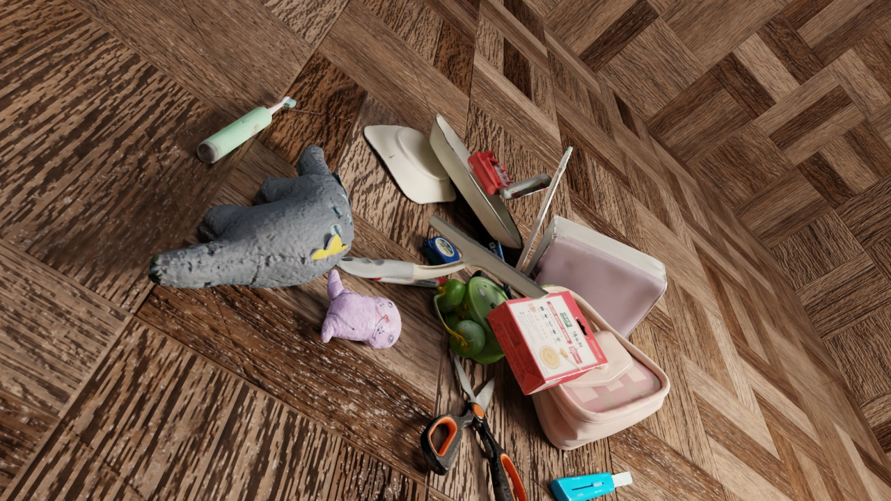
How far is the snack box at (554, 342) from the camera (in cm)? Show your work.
Endpoints: (523, 297), (565, 382)
Physical size ~ 12.2 cm
Apparent size = sqrt((565 - 523)**2 + (382 - 297)**2) = 95 px
Focal length ~ 640 px
Depth = focal length * physical size / apparent size = 640 * 12.2 / 95 = 82.2 cm
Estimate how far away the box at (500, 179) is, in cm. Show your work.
Endpoints: (469, 157), (544, 188)
Physical size ~ 14.1 cm
Apparent size = sqrt((544 - 469)**2 + (188 - 157)**2) = 81 px
Depth = focal length * physical size / apparent size = 640 * 14.1 / 81 = 111.4 cm
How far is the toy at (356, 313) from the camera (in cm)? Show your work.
Endpoints: (322, 323), (401, 323)
Physical size ~ 8.9 cm
Apparent size = 401 - 322 = 79 px
Depth = focal length * physical size / apparent size = 640 * 8.9 / 79 = 72.1 cm
